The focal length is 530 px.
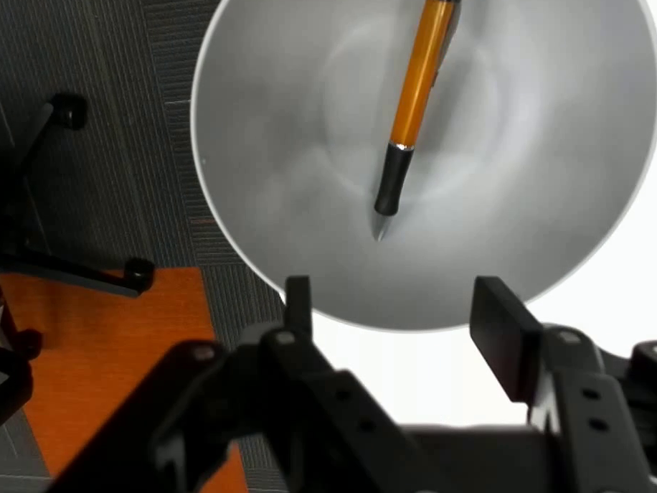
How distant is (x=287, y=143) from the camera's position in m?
0.256

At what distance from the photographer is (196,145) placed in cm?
20.8

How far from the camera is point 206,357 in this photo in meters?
0.113

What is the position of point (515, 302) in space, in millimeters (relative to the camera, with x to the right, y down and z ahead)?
(51, 15, 148)

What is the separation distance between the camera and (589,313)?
30.3 cm

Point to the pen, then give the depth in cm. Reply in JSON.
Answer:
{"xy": [415, 84], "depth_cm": 22.5}

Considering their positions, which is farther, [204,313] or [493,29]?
[204,313]

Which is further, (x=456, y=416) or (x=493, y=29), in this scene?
(x=456, y=416)

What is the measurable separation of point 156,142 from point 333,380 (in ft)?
3.409

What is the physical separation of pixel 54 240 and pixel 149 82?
1.465 feet

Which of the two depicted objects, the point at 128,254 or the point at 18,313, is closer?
the point at 128,254

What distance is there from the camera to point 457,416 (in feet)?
1.128

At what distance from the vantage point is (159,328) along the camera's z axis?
1.235m

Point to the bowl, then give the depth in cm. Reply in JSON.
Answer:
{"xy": [270, 133], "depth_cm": 24.7}

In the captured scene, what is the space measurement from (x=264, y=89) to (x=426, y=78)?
7.0 centimetres

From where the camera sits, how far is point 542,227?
0.780ft

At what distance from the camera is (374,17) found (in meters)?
0.244

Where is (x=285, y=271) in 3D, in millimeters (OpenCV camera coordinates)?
(-20, 11, 238)

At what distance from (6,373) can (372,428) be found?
0.939 metres
